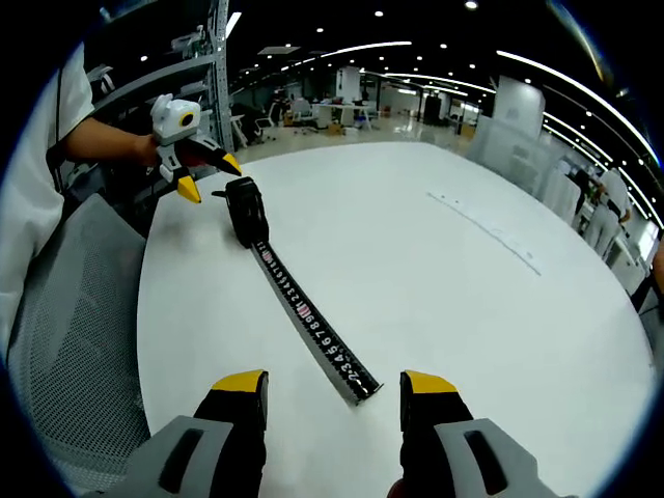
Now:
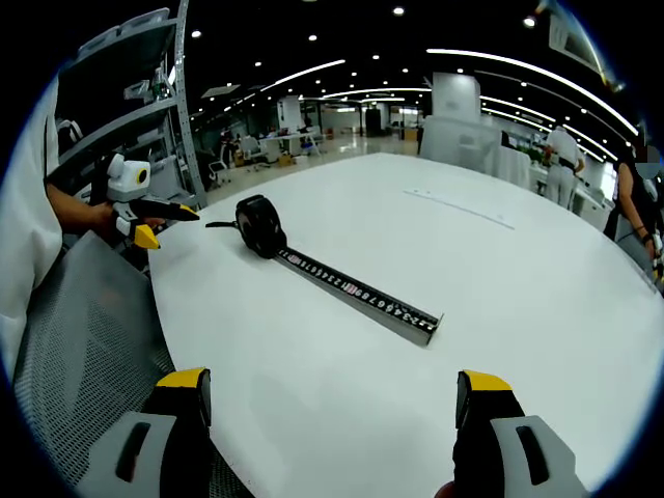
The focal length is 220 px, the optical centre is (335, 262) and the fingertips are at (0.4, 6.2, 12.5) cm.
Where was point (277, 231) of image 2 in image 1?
[261, 219]
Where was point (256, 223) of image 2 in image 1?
[236, 210]
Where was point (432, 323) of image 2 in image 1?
[371, 386]
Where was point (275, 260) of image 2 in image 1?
[251, 252]
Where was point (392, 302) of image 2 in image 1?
[338, 344]
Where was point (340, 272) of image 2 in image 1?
[300, 288]
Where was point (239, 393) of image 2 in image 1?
[172, 380]
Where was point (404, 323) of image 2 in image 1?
[338, 374]
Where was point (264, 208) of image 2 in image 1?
[251, 193]
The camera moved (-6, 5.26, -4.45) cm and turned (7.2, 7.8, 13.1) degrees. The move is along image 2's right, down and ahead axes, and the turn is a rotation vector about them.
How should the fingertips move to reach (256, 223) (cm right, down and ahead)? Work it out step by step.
Same point in image 1: (236, 210)
Lens distortion: too large to triangulate
Estimated depth ≈ 29.6 cm
Right of the camera ≈ -11.2 cm
Down from the camera ≈ -5.6 cm
From the fingertips = (right, down, depth) - fingertips = (-11.2, -5.6, 29.6) - (0.4, 6.2, 12.5) = (-11.6, -11.8, 17.1) cm
Between the fingers? no
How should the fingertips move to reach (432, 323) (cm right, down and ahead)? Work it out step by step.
Same point in image 1: (371, 386)
Lens distortion: too large to triangulate
Estimated depth ≈ 18.7 cm
Right of the camera ≈ 9.1 cm
Down from the camera ≈ 5.7 cm
From the fingertips = (right, down, depth) - fingertips = (9.1, 5.7, 18.7) - (0.4, 6.2, 12.5) = (8.7, -0.5, 6.2) cm
Between the fingers? no
